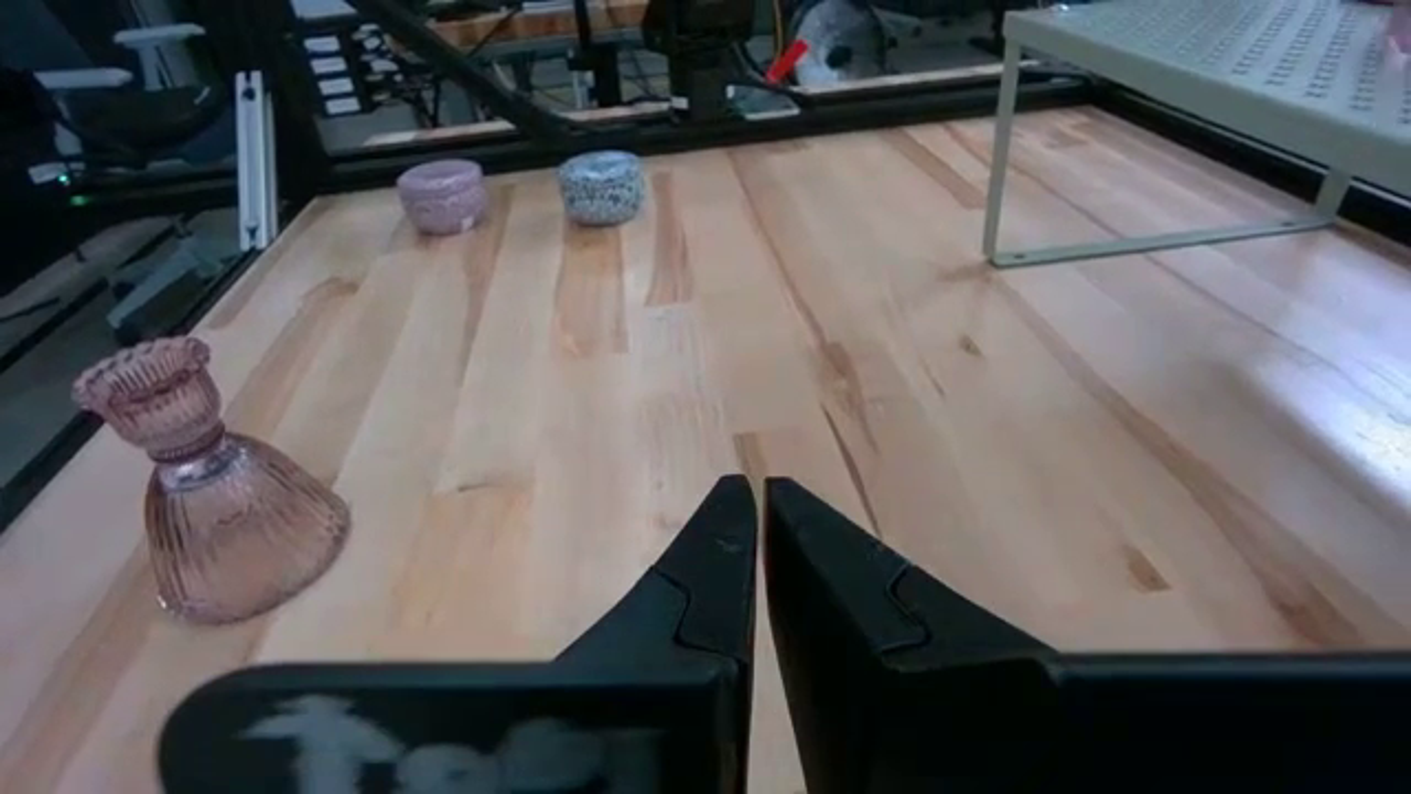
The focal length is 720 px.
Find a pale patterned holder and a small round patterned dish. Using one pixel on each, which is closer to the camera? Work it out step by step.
Pale patterned holder: at (248, 519), depth ≈ 25.6 cm
Small round patterned dish: at (600, 177), depth ≈ 50.4 cm
Depths: 25.6 < 50.4
Closer to the camera: pale patterned holder
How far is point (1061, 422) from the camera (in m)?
0.308
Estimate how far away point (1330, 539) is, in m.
0.248
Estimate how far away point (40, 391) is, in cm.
200.1
